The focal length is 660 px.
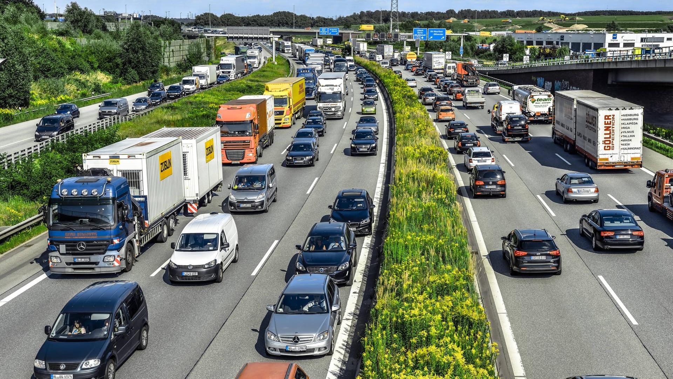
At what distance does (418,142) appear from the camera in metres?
38.4

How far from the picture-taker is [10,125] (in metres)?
57.3

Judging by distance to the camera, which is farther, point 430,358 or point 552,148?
point 552,148

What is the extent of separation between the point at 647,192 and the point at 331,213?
17732mm

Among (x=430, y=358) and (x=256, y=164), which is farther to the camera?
(x=256, y=164)

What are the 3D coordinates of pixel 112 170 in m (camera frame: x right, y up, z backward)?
(-8.01, 0.67, -23.77)

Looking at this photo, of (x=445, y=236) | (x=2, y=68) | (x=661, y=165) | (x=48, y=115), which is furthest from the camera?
(x=2, y=68)

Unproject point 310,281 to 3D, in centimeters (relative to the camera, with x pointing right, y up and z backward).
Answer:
(-70, -247, -1772)

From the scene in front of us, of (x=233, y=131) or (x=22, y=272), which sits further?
(x=233, y=131)

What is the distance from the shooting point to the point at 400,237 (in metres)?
21.1

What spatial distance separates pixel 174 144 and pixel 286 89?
2799 cm

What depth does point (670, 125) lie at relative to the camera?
71625 mm

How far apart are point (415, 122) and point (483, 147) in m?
8.20

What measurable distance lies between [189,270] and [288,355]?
20.4 feet

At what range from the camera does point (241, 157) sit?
1613 inches

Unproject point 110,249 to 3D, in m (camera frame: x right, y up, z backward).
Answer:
(-7.28, -1.93, -21.36)

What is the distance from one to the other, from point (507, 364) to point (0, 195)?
86.1 feet

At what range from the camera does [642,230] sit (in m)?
24.5

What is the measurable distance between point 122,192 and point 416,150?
18.1m

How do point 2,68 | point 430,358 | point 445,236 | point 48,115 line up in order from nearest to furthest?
point 430,358, point 445,236, point 48,115, point 2,68

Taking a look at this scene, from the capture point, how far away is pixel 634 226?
23.9m

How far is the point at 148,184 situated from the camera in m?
23.8

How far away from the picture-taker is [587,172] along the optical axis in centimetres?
3847
